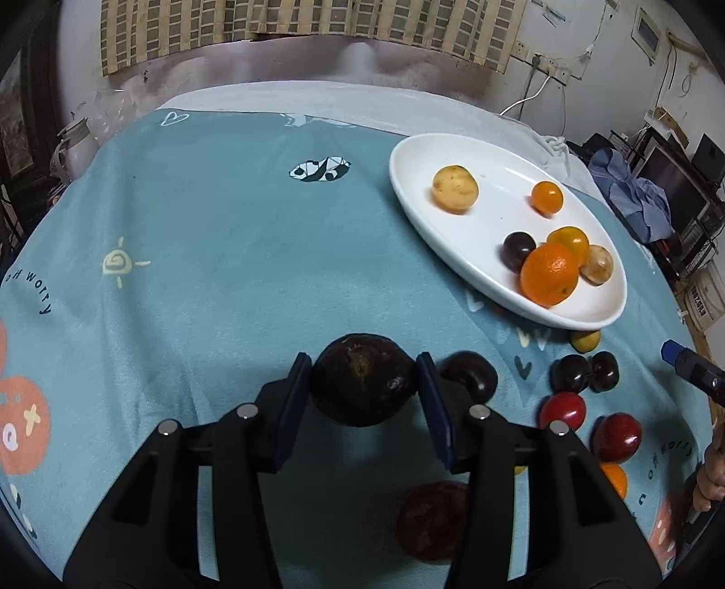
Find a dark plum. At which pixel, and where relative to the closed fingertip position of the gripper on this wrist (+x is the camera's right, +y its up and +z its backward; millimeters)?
(518, 250), offset (113, 61, -48)

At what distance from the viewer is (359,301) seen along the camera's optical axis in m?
0.162

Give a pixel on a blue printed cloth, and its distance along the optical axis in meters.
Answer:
[204,236], 0.173 meters

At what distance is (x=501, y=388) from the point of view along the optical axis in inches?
5.57

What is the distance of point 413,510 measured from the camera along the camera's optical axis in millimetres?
85

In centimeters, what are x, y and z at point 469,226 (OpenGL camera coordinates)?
(8.8, 5.0, -21.5)

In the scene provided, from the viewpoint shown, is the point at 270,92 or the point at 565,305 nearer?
the point at 565,305

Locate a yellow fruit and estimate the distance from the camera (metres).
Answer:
(454,189), 0.201 metres

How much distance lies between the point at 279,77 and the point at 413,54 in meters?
0.473

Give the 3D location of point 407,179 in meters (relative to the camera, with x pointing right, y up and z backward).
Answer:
(0.037, 0.090, -0.217)

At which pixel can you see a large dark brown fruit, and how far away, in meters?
[364,381], 0.102 meters

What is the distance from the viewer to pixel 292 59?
68.7 cm

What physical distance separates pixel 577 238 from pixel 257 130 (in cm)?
34.5

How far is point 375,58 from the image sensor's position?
2.348ft

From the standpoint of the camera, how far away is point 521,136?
416mm

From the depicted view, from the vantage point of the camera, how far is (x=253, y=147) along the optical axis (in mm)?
247

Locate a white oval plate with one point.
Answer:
(453, 245)

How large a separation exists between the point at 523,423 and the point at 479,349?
0.180 ft

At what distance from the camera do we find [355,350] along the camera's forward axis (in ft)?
0.370

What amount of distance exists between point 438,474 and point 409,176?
0.217 m

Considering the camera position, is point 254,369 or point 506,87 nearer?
point 254,369

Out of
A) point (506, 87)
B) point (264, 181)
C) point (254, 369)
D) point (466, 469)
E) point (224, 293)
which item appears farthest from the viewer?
point (506, 87)
